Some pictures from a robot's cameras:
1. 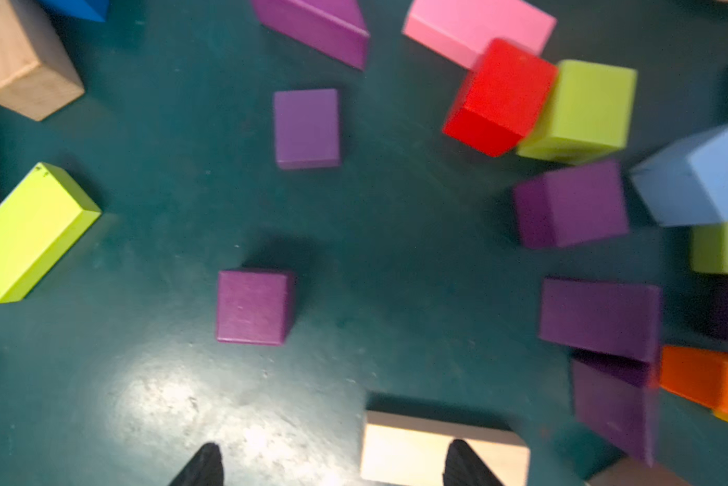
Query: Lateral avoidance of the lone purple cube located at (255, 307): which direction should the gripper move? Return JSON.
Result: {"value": "right"}
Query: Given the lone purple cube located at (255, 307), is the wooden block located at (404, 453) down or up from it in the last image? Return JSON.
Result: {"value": "down"}
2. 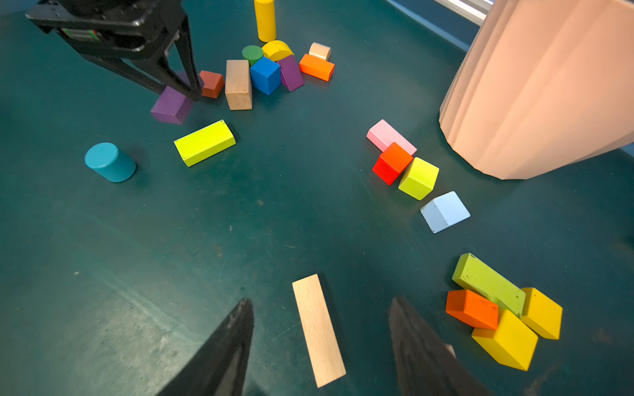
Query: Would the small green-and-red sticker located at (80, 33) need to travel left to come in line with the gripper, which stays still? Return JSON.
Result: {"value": false}
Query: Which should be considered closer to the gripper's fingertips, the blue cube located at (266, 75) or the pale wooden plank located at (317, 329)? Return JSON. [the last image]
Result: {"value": "pale wooden plank"}
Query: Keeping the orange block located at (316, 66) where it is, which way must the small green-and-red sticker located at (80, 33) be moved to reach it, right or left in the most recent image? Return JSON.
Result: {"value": "right"}
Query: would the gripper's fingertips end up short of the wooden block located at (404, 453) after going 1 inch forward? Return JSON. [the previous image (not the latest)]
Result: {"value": true}
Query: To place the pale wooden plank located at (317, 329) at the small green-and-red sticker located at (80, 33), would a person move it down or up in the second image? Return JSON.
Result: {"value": "up"}
